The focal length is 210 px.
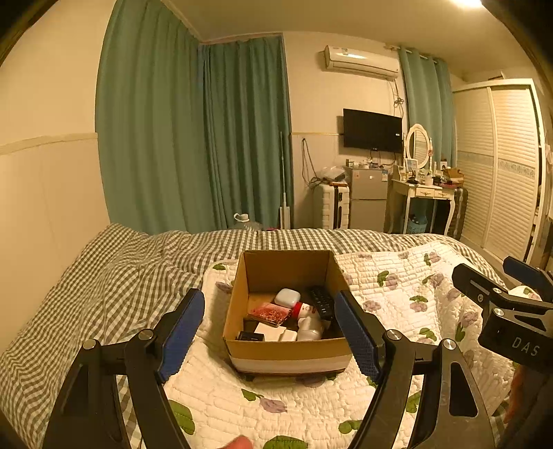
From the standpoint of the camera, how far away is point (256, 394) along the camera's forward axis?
0.238 meters

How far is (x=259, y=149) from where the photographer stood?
2147 mm

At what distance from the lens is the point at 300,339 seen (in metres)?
0.315

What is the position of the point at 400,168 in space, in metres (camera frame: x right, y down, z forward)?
(1.419, -0.735, 1.877)

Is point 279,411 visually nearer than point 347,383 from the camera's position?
Yes

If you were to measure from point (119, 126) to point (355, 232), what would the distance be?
1250 mm

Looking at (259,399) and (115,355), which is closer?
(115,355)

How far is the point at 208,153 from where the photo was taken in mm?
2136

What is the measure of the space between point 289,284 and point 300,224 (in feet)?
6.514

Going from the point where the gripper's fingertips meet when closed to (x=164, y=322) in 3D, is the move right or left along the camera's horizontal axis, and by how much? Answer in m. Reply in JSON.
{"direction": "left", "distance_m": 0.046}

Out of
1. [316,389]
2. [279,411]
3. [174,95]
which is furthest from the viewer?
[174,95]

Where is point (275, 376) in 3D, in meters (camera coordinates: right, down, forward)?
(0.012, 0.220, 0.283)

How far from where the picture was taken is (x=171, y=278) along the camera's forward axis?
0.419 metres

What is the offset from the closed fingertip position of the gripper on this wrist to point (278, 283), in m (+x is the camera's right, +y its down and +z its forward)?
(0.024, 0.069, 0.329)

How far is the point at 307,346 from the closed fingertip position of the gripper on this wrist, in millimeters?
164

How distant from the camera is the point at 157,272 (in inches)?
17.71

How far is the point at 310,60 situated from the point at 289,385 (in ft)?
8.674

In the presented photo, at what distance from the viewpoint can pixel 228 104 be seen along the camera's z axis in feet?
6.499

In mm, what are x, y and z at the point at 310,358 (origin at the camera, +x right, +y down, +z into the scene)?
(59, 168, 256)

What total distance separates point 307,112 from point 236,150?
87.5 cm

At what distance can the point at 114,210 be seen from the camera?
0.892m

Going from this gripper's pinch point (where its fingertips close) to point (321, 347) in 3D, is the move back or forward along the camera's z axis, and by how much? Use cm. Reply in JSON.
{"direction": "forward", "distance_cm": 11.5}

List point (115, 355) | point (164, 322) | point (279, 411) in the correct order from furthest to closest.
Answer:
point (279, 411)
point (164, 322)
point (115, 355)

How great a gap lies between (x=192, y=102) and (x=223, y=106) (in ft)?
1.402

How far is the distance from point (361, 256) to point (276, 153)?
1924 mm

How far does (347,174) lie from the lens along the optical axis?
184.5 cm

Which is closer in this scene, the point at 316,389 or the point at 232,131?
the point at 316,389
